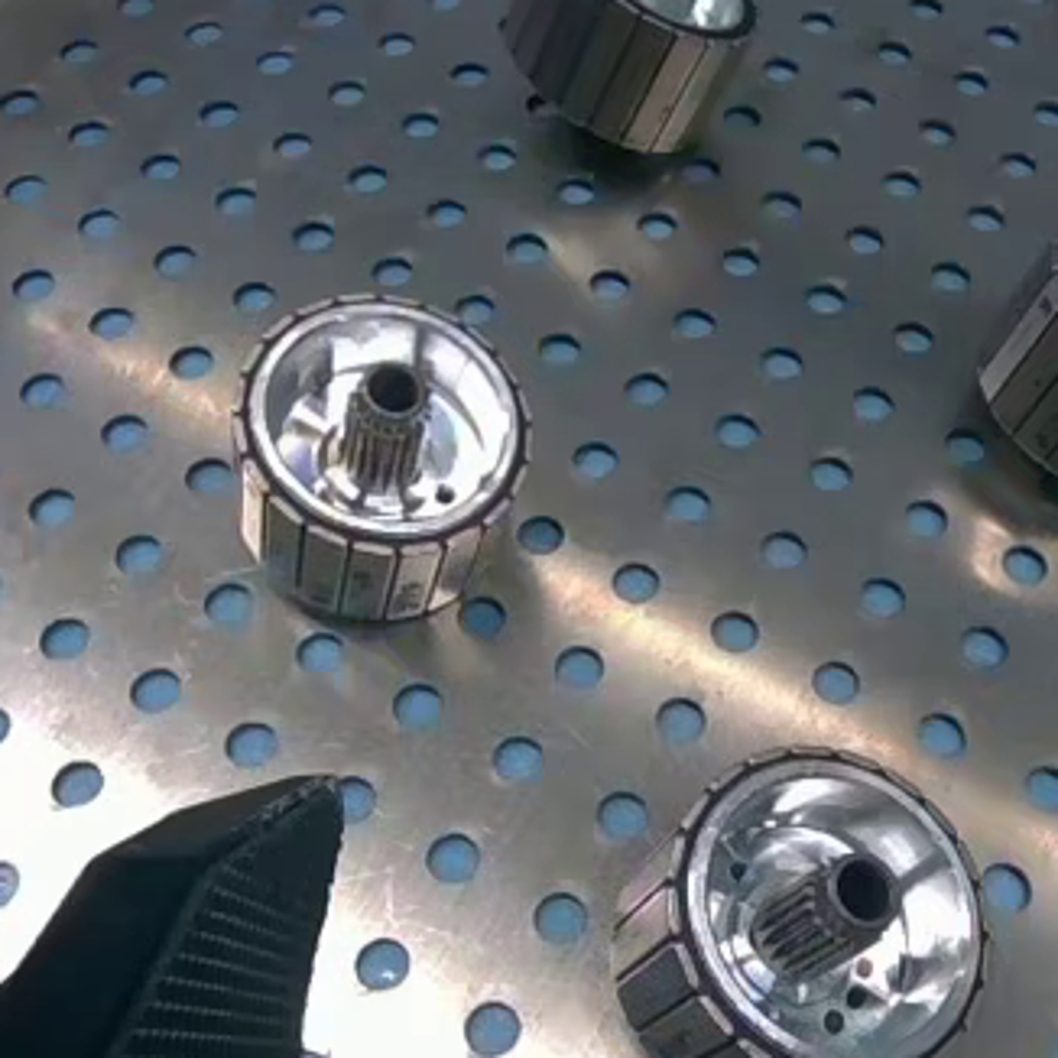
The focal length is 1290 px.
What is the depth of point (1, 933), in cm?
16.1
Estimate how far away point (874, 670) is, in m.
0.191
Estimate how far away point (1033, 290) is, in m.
0.196
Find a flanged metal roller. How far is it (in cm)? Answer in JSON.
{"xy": [799, 933], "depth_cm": 14.1}
